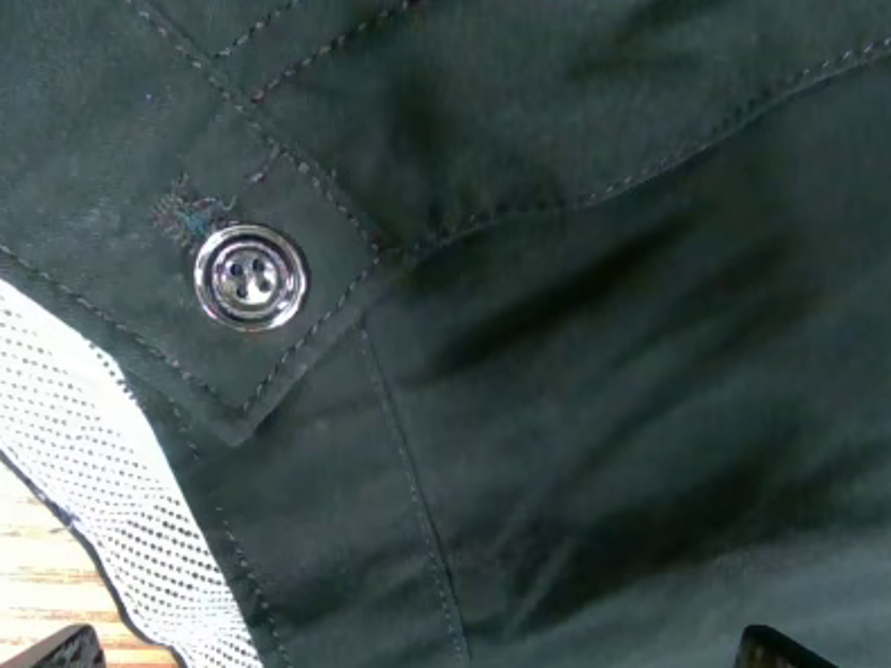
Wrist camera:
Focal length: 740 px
### Does the metal button @ [251, 278] come after or before the image centre in a right-to-left scan?
after

### In a vertically flipped version of this photo, is the black garment @ [698, 380] on the left or right?
right

